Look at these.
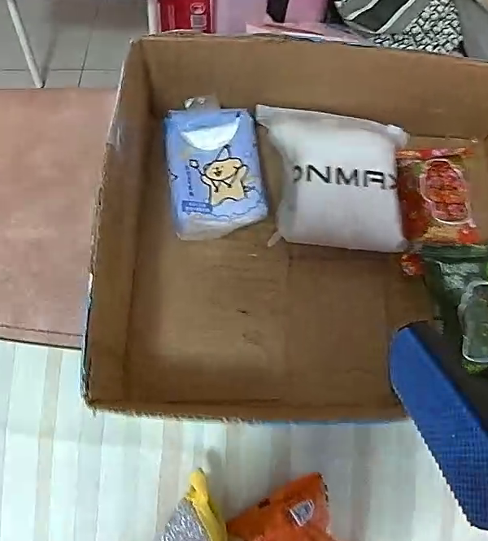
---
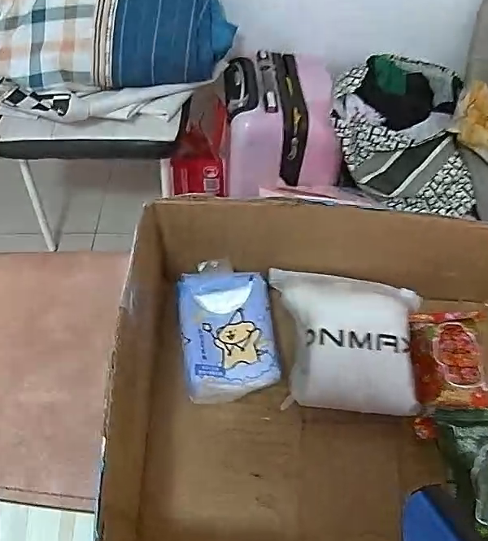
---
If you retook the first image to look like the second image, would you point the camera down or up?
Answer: Up.
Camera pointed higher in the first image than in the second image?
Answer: No.
